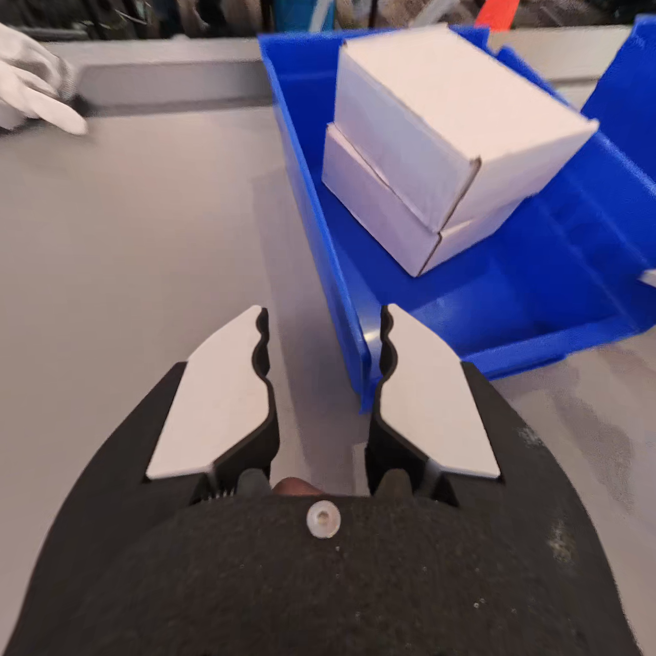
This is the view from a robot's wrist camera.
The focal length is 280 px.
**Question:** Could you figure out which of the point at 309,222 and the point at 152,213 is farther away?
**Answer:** point at 152,213

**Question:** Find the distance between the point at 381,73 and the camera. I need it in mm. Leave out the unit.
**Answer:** 190

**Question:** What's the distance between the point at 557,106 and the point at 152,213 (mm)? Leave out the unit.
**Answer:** 339

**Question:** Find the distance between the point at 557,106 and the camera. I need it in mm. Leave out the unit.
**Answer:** 184

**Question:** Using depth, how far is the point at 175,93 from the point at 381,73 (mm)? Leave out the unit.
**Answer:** 312

